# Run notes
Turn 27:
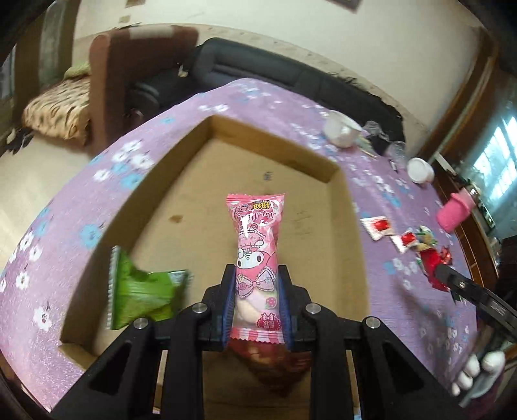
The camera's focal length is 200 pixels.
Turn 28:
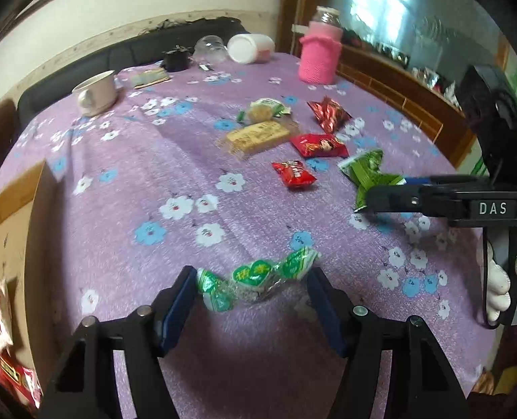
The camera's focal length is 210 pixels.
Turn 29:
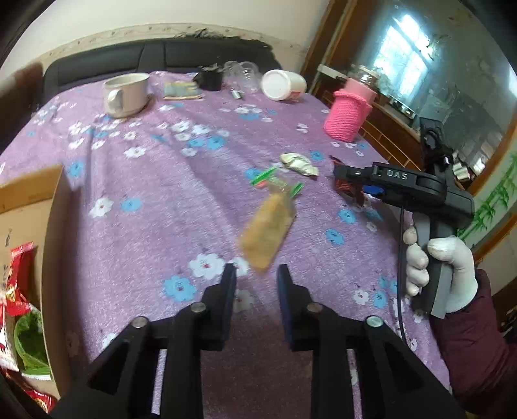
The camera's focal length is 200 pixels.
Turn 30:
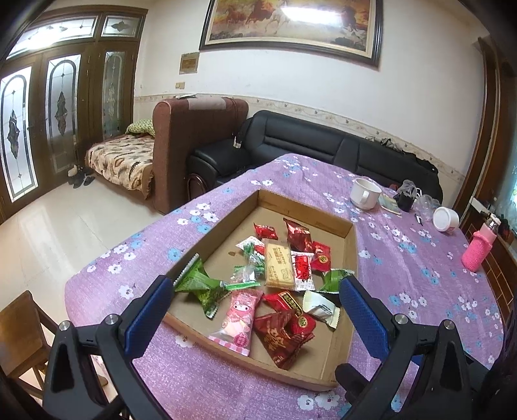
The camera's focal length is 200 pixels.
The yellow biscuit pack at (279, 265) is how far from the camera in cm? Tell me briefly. 25 cm, roughly.
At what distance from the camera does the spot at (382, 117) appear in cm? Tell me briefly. Around 131 cm.
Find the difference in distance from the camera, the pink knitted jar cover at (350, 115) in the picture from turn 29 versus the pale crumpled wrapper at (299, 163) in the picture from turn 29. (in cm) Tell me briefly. Depth difference is 8 cm.
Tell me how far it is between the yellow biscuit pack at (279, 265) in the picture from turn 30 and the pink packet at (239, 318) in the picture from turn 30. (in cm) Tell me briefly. 9 cm
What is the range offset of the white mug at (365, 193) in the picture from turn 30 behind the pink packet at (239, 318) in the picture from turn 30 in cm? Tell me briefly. It's 26 cm farther away.
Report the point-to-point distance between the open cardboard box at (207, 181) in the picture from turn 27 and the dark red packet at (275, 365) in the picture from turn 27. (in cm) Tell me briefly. It comes to 19 cm.
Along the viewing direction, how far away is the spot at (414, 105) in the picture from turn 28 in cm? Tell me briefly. Estimated at 62 cm.
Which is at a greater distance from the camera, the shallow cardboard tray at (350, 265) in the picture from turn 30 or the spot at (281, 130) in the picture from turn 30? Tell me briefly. The spot at (281, 130) in the picture from turn 30, I'd say.
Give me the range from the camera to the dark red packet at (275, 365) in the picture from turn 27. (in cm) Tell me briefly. Estimated at 10 cm.
